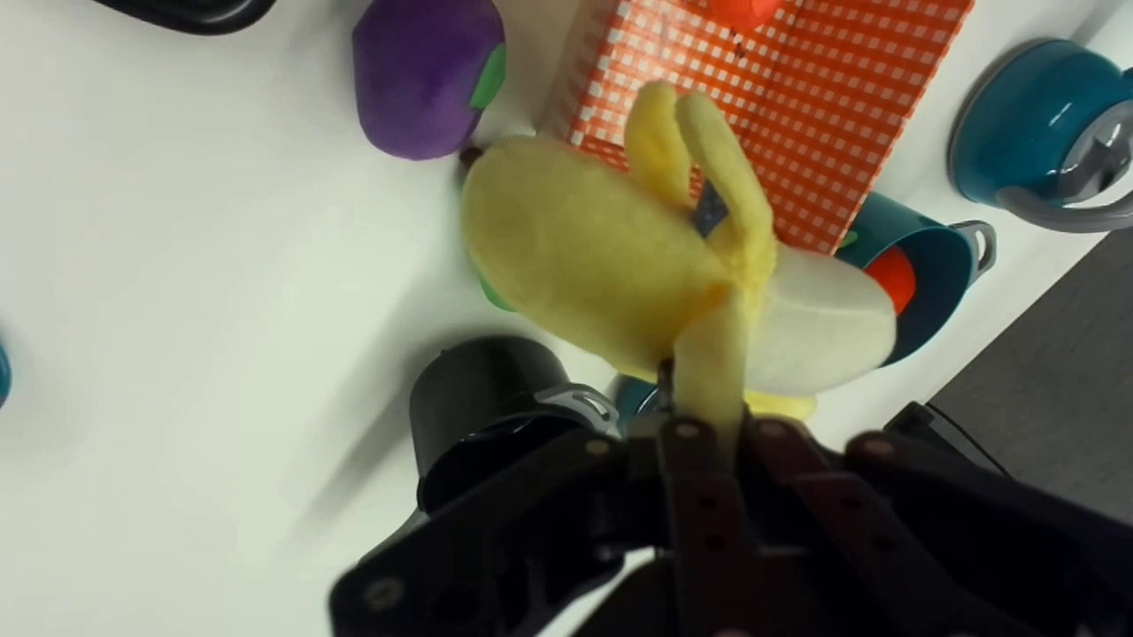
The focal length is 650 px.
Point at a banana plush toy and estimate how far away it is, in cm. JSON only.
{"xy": [768, 319], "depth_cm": 16.7}
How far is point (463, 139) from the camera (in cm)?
31.6
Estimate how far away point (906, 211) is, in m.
0.45
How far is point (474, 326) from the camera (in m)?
0.44
